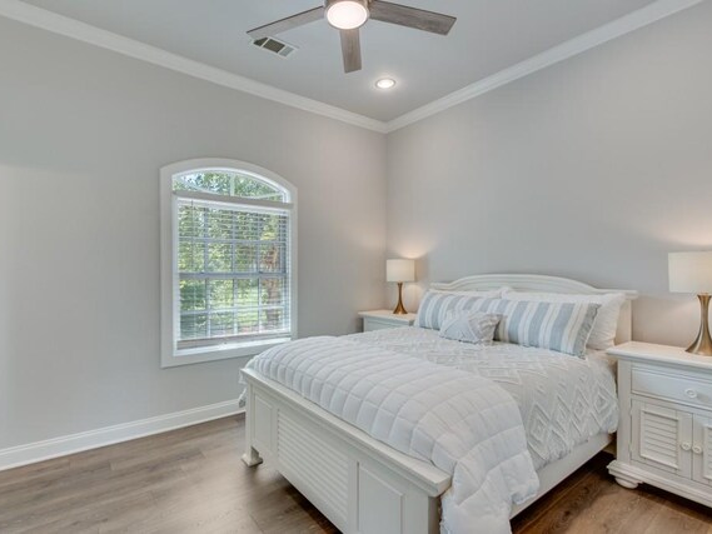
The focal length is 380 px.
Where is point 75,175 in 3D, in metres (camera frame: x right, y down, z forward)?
(-2.11, -0.69, 2.78)

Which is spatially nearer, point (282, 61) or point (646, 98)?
point (646, 98)

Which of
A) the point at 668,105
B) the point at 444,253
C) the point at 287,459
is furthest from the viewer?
the point at 444,253

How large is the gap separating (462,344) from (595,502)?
1141mm

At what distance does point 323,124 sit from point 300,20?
2132mm

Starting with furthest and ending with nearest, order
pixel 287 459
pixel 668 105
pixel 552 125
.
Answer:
1. pixel 552 125
2. pixel 668 105
3. pixel 287 459

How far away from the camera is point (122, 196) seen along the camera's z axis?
298 centimetres

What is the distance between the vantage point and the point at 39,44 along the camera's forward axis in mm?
2656

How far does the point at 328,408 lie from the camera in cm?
193

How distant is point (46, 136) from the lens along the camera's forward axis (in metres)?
2.68

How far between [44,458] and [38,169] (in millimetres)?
2060

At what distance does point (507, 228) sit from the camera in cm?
362

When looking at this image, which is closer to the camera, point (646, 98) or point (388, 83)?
point (646, 98)

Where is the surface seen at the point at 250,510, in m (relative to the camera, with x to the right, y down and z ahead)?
(-0.59, 1.36, 2.09)

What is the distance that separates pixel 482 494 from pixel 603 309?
189 centimetres

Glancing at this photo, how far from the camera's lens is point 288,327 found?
3966 millimetres

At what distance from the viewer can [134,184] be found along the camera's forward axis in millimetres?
3038

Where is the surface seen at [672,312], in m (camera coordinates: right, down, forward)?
(2.18, 0.31, 2.65)

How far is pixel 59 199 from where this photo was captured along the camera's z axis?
272 centimetres

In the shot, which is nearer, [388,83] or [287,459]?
[287,459]

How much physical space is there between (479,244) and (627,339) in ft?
4.87

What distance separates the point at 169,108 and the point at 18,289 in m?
1.81

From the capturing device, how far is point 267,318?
3.85 meters
